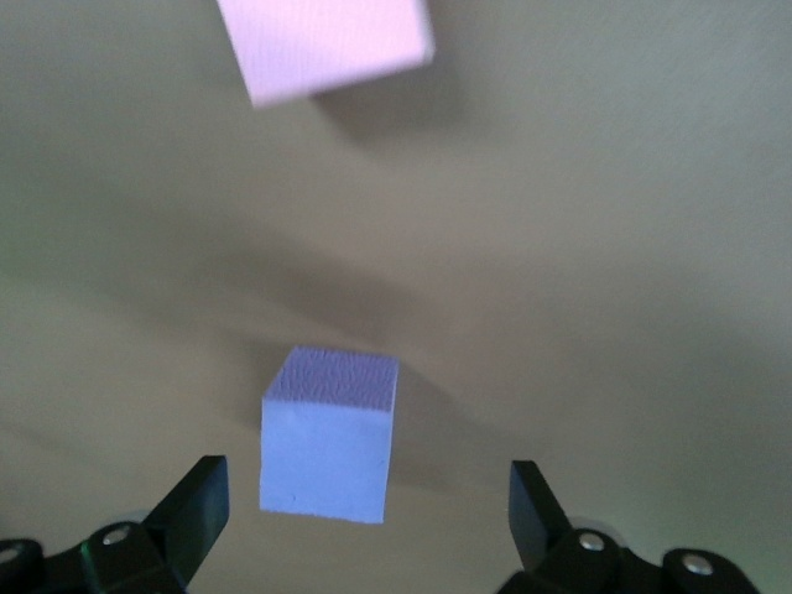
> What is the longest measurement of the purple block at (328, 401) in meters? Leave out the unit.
0.082
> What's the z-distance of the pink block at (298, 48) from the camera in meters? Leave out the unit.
0.149
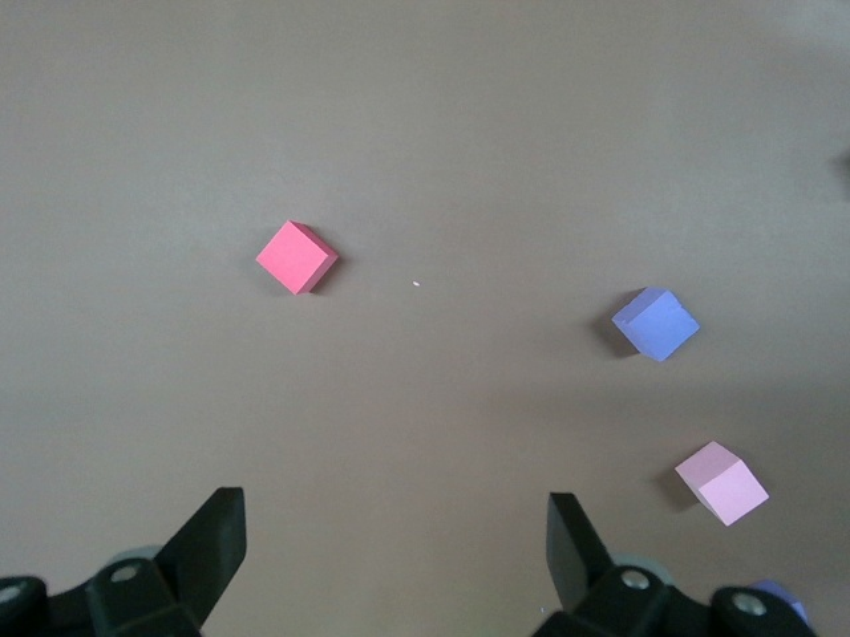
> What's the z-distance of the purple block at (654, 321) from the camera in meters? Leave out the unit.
0.581
